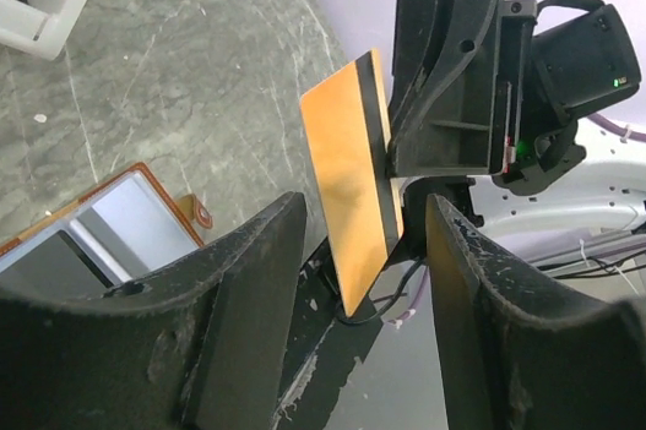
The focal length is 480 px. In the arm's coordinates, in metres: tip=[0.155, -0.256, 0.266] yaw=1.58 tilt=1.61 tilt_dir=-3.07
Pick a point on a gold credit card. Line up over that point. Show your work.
Gold credit card: at (345, 109)
Going straight down, the gripper lands at: (334, 229)
Gap right in the picture ≈ -0.021 m (measured in the arm's xy plane; from this camera angle, the point appears right of the landing spot)
Gap up in the picture ≈ 0.029 m
Picture right, in the arm's axes = (cos(yaw), sin(yaw)) = (cos(1.58), sin(1.58)) = (-0.009, 1.000)
Picture up, in the arm's axes = (-sin(yaw), cos(yaw)) = (-1.000, -0.009)
Move = gap right × picture right + gap up × picture up = -0.021 × (-0.009, 1.000) + 0.029 × (-1.000, -0.009) = (-0.029, -0.021) m
New position = tip + move = (0.155, -0.256) + (-0.029, -0.021) = (0.126, -0.277) m
Length of the move = √((-0.029)² + (-0.021)²) = 0.036 m
Lined up already (within 0.02 m)? 0.036 ≥ 0.02, so no
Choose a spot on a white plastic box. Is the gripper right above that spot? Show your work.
White plastic box: at (37, 27)
Going straight down, the gripper lands at: (334, 229)
Gap right in the picture ≈ -0.096 m
Gap up in the picture ≈ 0.179 m
Picture right, in the arm's axes = (cos(yaw), sin(yaw)) = (cos(1.58), sin(1.58)) = (-0.009, 1.000)
Picture up, in the arm's axes = (-sin(yaw), cos(yaw)) = (-1.000, -0.009)
Move = gap right × picture right + gap up × picture up = -0.096 × (-0.009, 1.000) + 0.179 × (-1.000, -0.009) = (-0.178, -0.098) m
New position = tip + move = (0.155, -0.256) + (-0.178, -0.098) = (-0.023, -0.354) m
Length of the move = √((-0.178)² + (-0.098)²) = 0.203 m
Lined up (within 0.02 m)? 0.203 ≥ 0.02, so no
